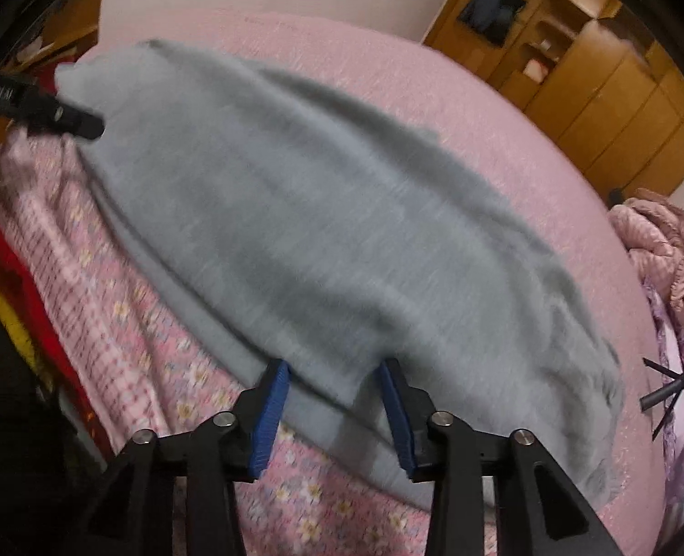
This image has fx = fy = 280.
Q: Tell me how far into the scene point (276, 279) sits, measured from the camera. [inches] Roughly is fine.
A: 4 in, roughly.
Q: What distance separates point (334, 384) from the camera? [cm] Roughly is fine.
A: The camera is 10 cm from point (334, 384).
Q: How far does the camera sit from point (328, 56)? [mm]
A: Maybe 223 mm.
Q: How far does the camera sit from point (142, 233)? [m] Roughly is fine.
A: 0.10 m, roughly.
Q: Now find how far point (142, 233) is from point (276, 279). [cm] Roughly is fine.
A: 7 cm
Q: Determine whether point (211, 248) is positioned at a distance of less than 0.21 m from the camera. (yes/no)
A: Yes.
